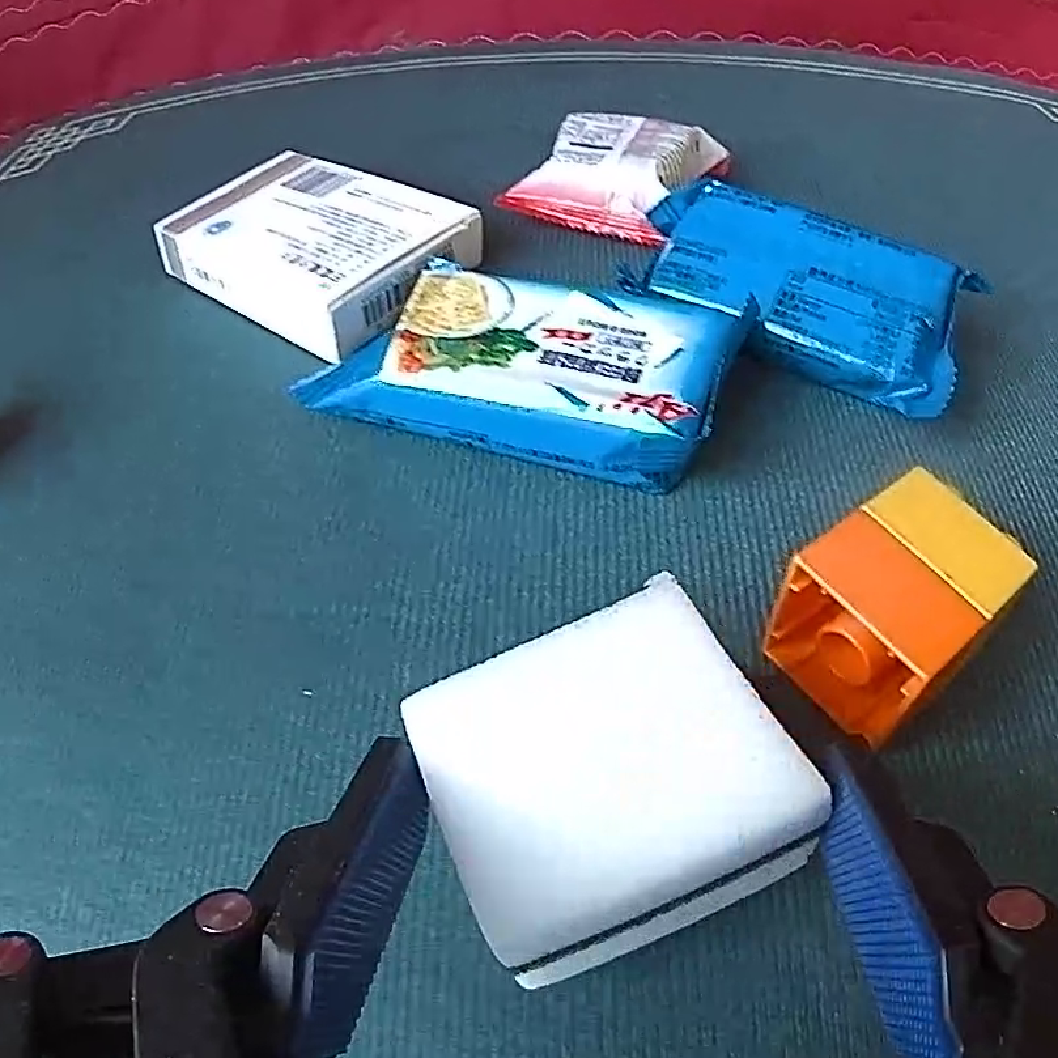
Question: If a text caption were centered exactly between the blue noodle packet seen at (855,309) and the white sponge block seen at (616,787), on which side of the caption would the blue noodle packet seen at (855,309) be: left or right?
A. left B. right
Answer: B

Question: Suppose the white sponge block seen at (616,787) and the blue noodle packet seen at (855,309) were aligned directly in front of the lens, one behind the other. Which would be hidden, the white sponge block seen at (616,787) or the blue noodle packet seen at (855,309)?
A. the blue noodle packet B. the white sponge block
Answer: A

Question: Looking from the camera, where would a wedge on the white sponge block seen at (616,787) stop it from drifting sideways into the blue noodle packet seen at (855,309), left or right?
A. left B. right
Answer: B

Question: A card covers exactly one half of the image, right or left. Which half must it be if the white box seen at (318,250) is showing?
A. left B. right
Answer: B

Question: Applying a synthetic depth-of-field filter focused right near the lens, which would lose more detail, the white sponge block seen at (616,787) or the blue noodle packet seen at (855,309)?
A. the white sponge block B. the blue noodle packet
Answer: B

